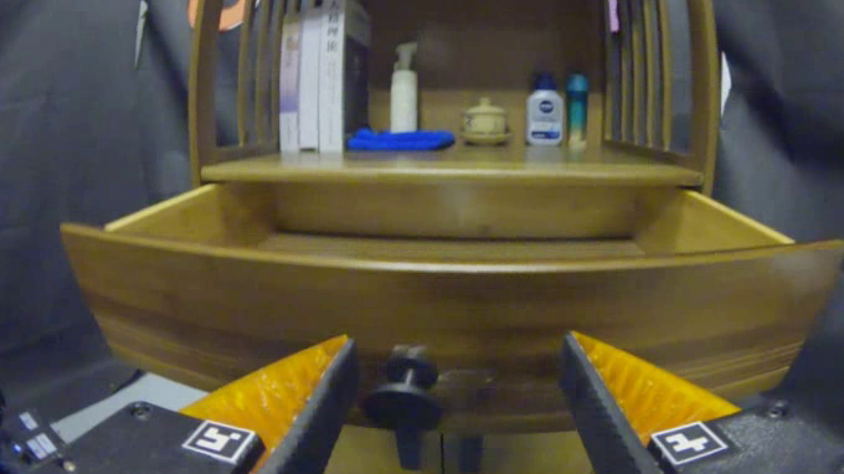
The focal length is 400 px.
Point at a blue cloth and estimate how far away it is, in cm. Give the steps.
Location: (421, 140)
Edge pixels: (349, 139), (453, 139)
Size in pixels = 453 - 349 = 104 px
Real size ≈ 15.1 cm
Distance = focal length · real size / size in pixels = 400 · 15.1 / 104 = 58.1 cm
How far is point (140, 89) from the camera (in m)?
0.829
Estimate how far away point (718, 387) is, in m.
0.176
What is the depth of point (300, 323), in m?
0.169
